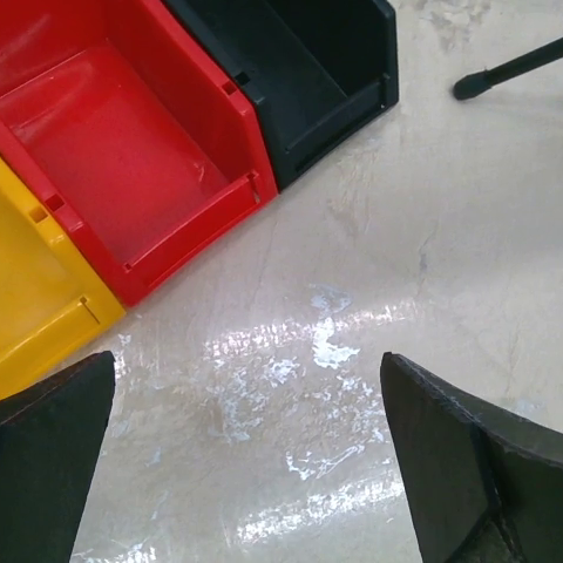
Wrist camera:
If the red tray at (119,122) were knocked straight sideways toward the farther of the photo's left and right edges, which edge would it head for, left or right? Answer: right
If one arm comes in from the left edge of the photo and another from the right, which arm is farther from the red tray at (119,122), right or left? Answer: right
